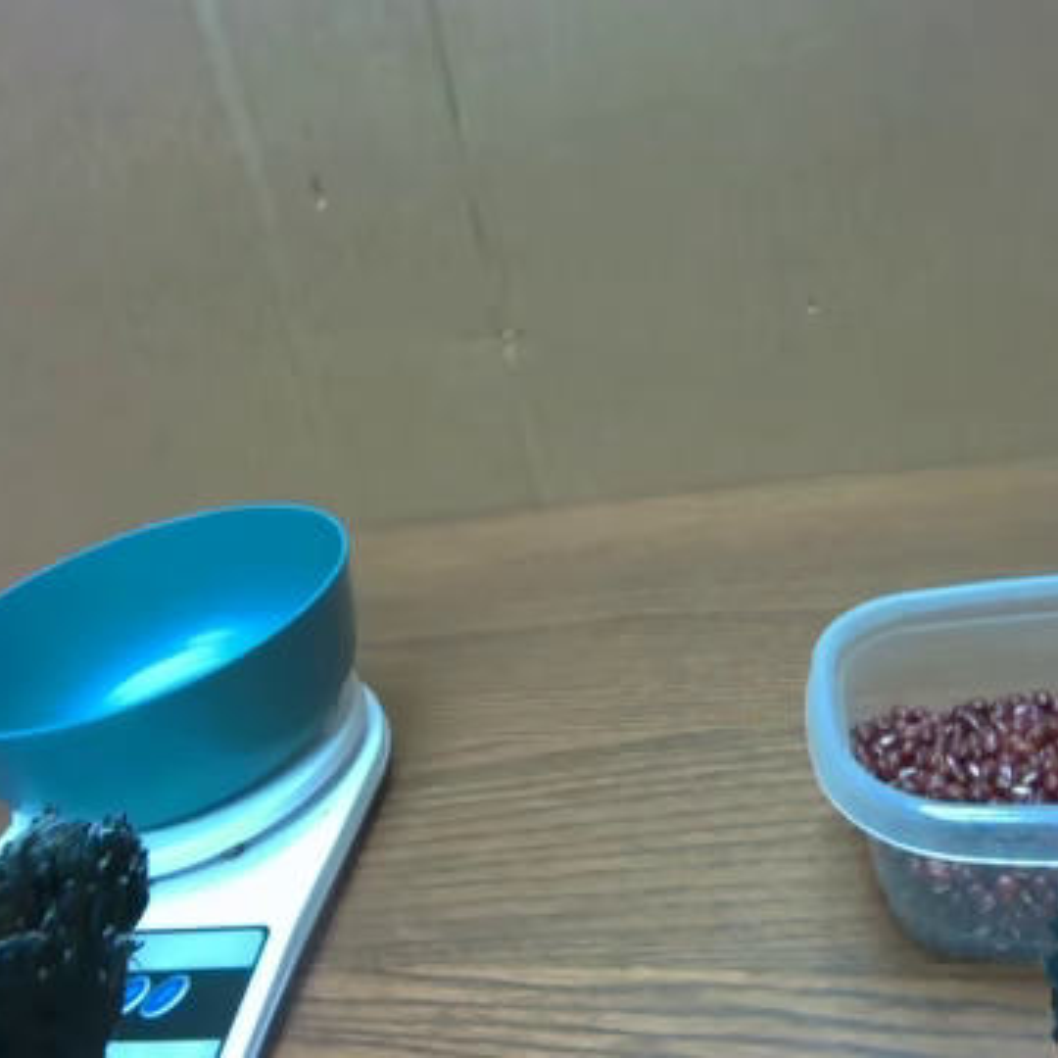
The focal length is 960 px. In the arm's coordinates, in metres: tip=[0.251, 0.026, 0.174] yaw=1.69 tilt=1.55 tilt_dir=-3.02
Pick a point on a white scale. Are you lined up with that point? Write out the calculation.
White scale: at (245, 865)
Where the gripper would land, going straight down: below the image
Gap right in the image ≈ -0.165 m
Gap up in the image ≈ 0.185 m
Image right, in the arm's axes = (cos(yaw), sin(yaw)) = (cos(1.69), sin(1.69)) = (-0.119, 0.993)
Image up, in the arm's axes = (-sin(yaw), cos(yaw)) = (-0.993, -0.119)
Move = gap right × image right + gap up × image up = -0.165 × (-0.119, 0.993) + 0.185 × (-0.993, -0.119) = (-0.164, -0.186) m
Goal = tip + move = (0.251, 0.026) + (-0.164, -0.186) = (0.087, -0.160) m
Distance to move = √((-0.164)² + (-0.186)²) = 0.248 m
Lined up (within 0.02 m)? 0.248 ≥ 0.02, so no
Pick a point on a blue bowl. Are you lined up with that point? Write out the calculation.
Blue bowl: at (69, 695)
Where the gripper would land, going straight down: below the image
Gap right in the image ≈ -0.268 m
Gap up in the image ≈ 0.270 m
Image right, in the arm's axes = (cos(yaw), sin(yaw)) = (cos(1.69), sin(1.69)) = (-0.119, 0.993)
Image up, in the arm's axes = (-sin(yaw), cos(yaw)) = (-0.993, -0.119)
Move = gap right × image right + gap up × image up = -0.268 × (-0.119, 0.993) + 0.270 × (-0.993, -0.119) = (-0.236, -0.298) m
Goal = tip + move = (0.251, 0.026) + (-0.236, -0.298) = (0.015, -0.272) m
Distance to move = √((-0.236)² + (-0.298)²) = 0.380 m
Lined up (within 0.02 m)? 0.380 ≥ 0.02, so no
